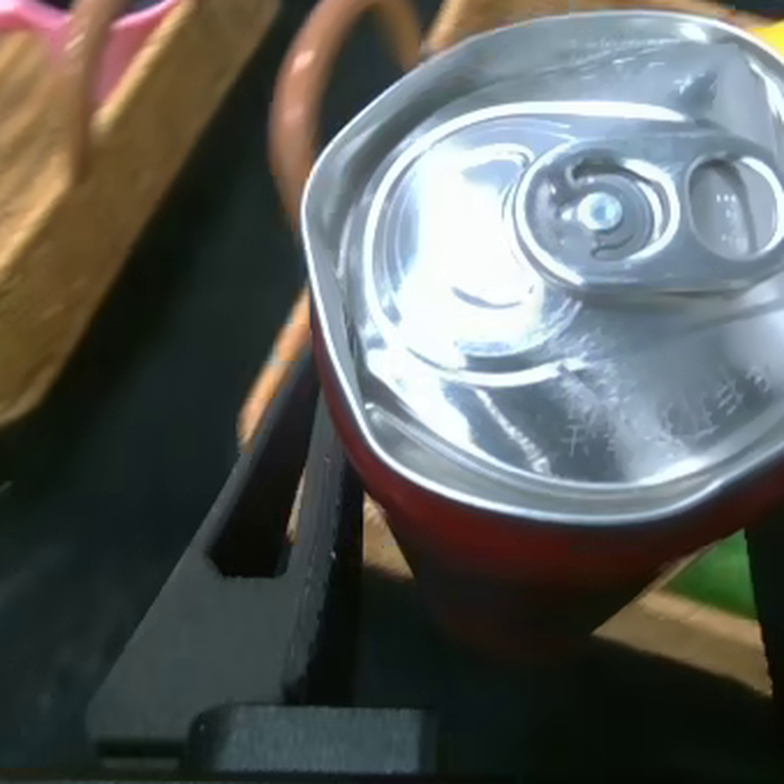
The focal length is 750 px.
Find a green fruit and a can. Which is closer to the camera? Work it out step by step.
Green fruit: at (713, 581), depth ≈ 25.5 cm
Can: at (595, 241), depth ≈ 8.5 cm
Comparison: 8.5 < 25.5
Closer: can
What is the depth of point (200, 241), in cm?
36.2
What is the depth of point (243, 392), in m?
0.330
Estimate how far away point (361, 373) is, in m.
0.084
